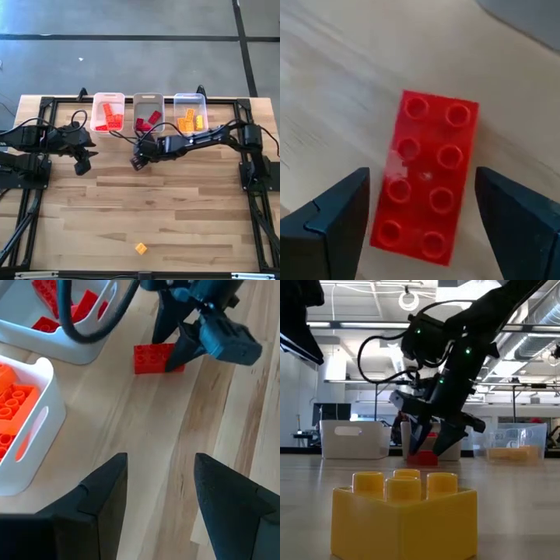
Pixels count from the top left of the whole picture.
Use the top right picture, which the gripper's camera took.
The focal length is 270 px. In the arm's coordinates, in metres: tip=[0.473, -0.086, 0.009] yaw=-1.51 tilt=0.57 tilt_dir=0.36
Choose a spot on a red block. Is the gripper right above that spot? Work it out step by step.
Red block: pixel (426, 179)
Spot straight below the gripper: (427, 178)
Gap right in the picture ≈ 0.000 m
Gap up in the picture ≈ -0.001 m
Picture right, in the arm's axes = (cos(yaw), sin(yaw)) = (cos(-1.51), sin(-1.51)) = (0.061, -0.998)
Picture up, in the arm's axes = (-sin(yaw), cos(yaw)) = (0.998, 0.061)
Move = gap right * picture right + gap up * picture up = 0.000 * (0.061, -0.998) + (-0.001) * (0.998, 0.061) = (-0.001, 0.000) m
Target = tip + move = (0.473, -0.086) + (-0.001, 0.000) = (0.472, -0.086) m
Length of the move = sqrt((-0.001)^2 + 0.000^2) = 0.001 m
Lined up (within 0.02 m)? 0.001 < 0.02, so yes
